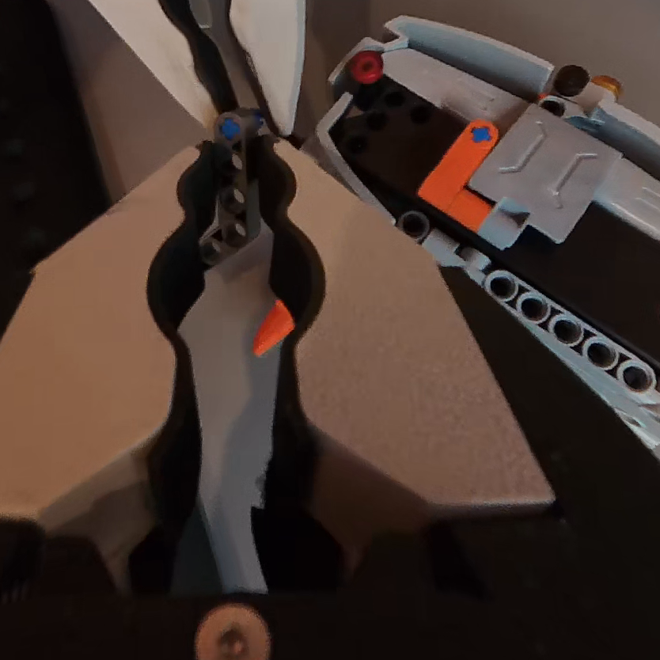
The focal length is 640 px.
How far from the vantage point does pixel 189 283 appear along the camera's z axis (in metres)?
0.106

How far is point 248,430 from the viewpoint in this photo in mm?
233

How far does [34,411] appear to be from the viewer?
0.073m

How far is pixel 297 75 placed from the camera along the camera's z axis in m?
0.139

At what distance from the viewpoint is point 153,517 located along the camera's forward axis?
7.7cm
